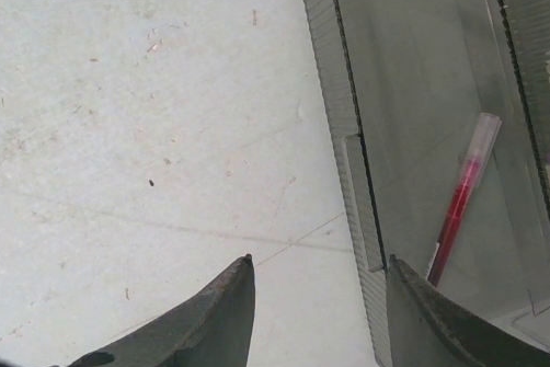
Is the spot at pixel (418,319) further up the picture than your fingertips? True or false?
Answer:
False.
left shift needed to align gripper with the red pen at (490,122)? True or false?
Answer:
False.
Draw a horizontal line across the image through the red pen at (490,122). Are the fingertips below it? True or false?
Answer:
True.
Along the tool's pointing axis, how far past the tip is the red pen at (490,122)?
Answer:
About 14.0 centimeters.
